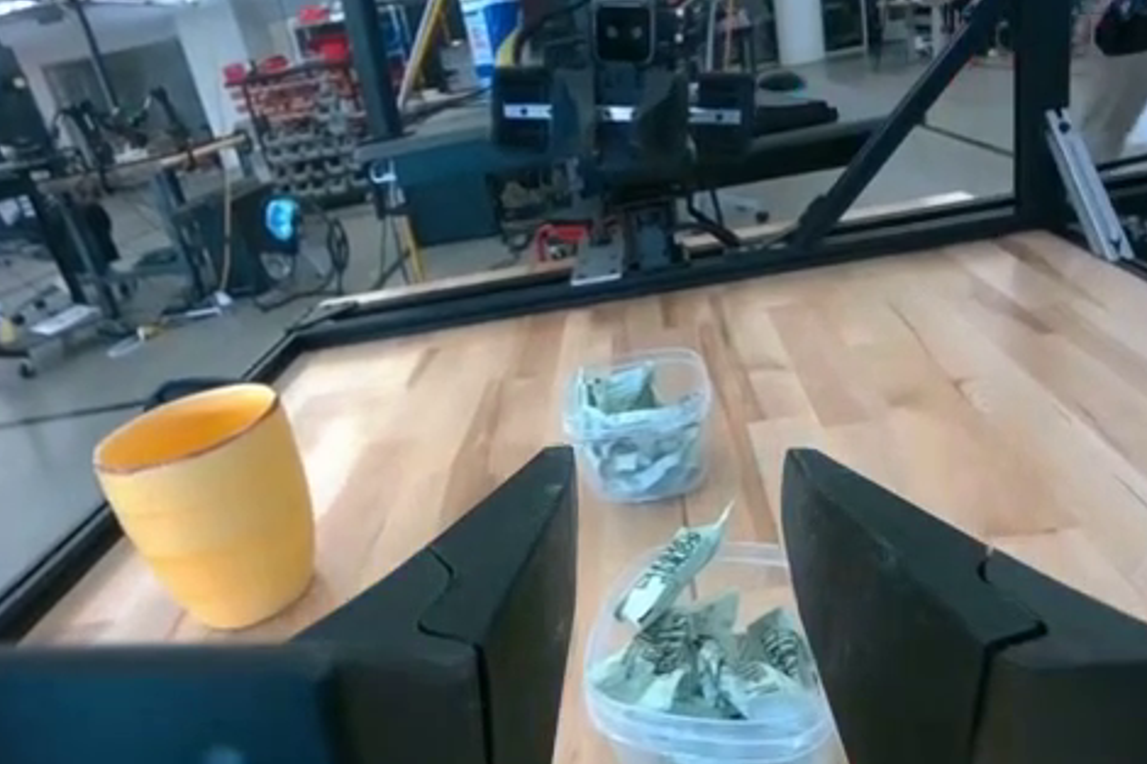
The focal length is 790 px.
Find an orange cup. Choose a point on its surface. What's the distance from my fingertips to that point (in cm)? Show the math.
Where the fingertips would meet: at (683, 482), depth ≈ 11.0 cm
Orange cup: at (198, 469), depth ≈ 31.4 cm
Ahead = object depth - fingertip depth = 31.4 - 11.0 = 20.4 cm
Right of the fingertips ≈ -17.4 cm
Down from the fingertips ≈ 3.1 cm
Distance = √(ahead² + right² + down²) = √(20.4² + (-17.4)² + 3.1²) = 27.0 cm
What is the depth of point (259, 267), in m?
3.256
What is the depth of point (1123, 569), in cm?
27.0
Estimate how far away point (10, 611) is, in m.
0.355
